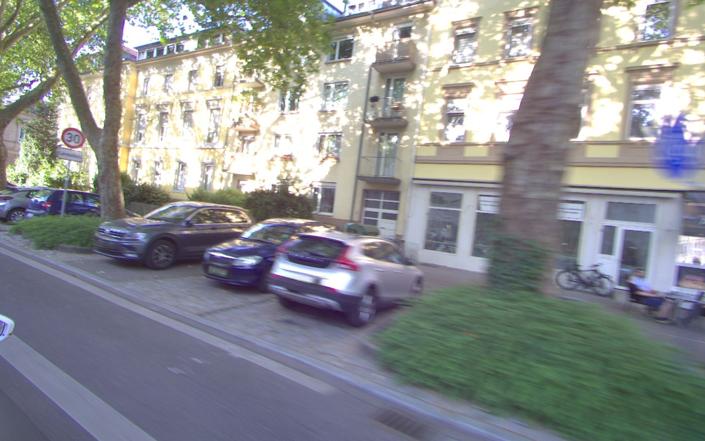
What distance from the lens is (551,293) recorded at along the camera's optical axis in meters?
5.14

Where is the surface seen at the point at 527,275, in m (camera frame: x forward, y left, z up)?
(5.12, -2.45, -0.61)

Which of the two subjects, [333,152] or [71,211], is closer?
[71,211]

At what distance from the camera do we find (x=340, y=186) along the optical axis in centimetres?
2007

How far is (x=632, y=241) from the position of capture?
13345mm

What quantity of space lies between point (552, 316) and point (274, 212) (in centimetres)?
1497

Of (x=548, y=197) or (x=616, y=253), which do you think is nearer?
(x=548, y=197)

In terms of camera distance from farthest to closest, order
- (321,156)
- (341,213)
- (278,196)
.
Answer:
(321,156), (341,213), (278,196)

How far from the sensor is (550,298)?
5.13m

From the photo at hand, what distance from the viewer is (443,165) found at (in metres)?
17.1

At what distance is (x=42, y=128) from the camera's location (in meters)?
32.7

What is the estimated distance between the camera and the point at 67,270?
7.68m

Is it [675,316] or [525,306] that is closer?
[525,306]

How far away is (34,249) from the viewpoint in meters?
9.43

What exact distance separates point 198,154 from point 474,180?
20079mm

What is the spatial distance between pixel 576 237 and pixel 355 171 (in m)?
10.7

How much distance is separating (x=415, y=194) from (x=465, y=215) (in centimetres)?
262

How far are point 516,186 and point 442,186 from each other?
12.2m

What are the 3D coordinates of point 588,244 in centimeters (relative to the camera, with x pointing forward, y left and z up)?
(1399, -904, -51)

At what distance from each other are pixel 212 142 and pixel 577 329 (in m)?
26.4

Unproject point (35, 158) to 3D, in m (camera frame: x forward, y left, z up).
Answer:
(32.27, 28.36, 6.19)

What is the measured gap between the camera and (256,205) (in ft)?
59.5

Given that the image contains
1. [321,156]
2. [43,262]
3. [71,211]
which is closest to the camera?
[43,262]
